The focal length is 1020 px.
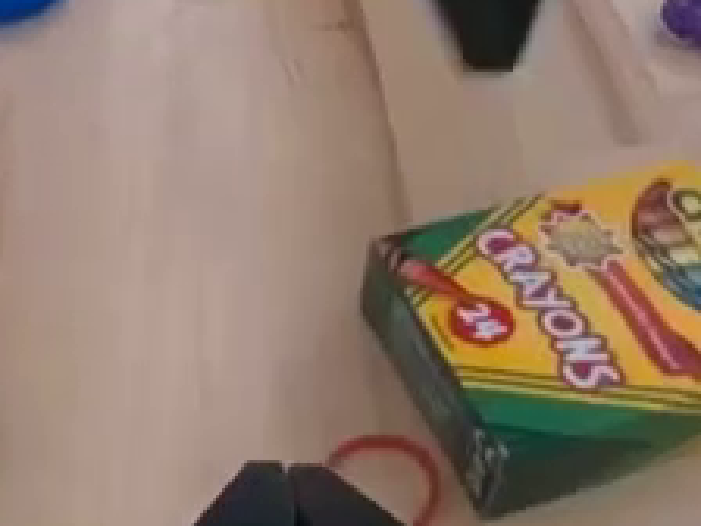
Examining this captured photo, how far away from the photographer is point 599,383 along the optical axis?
0.24m

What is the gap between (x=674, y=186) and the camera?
29.0 centimetres

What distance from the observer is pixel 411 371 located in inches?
10.37

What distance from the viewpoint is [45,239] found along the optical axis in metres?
0.30

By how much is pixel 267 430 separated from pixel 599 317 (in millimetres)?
85

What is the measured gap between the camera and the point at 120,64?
1.184 ft

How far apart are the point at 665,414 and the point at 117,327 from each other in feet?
0.46

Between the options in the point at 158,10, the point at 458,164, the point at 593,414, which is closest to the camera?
the point at 593,414

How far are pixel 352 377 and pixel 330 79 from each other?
12.9 cm

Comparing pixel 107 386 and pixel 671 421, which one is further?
pixel 107 386

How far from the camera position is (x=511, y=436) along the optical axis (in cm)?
22.8

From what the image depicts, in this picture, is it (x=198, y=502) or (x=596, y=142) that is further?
(x=596, y=142)

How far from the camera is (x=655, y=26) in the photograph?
39.0cm

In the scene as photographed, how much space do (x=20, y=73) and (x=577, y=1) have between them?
207mm

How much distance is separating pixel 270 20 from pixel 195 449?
189 millimetres

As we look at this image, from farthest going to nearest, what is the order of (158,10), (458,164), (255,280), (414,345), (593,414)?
(158,10)
(458,164)
(255,280)
(414,345)
(593,414)

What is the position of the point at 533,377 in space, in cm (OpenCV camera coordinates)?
(4.1, 2.7, 24.0)

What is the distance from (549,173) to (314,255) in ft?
0.27

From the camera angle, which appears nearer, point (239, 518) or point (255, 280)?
point (239, 518)

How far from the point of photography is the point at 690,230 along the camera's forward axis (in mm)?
278

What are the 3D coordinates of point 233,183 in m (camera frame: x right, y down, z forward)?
(-0.038, -0.025, 0.321)

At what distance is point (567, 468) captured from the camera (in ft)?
0.79

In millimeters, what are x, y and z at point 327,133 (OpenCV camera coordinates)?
(-9, -42, 340)
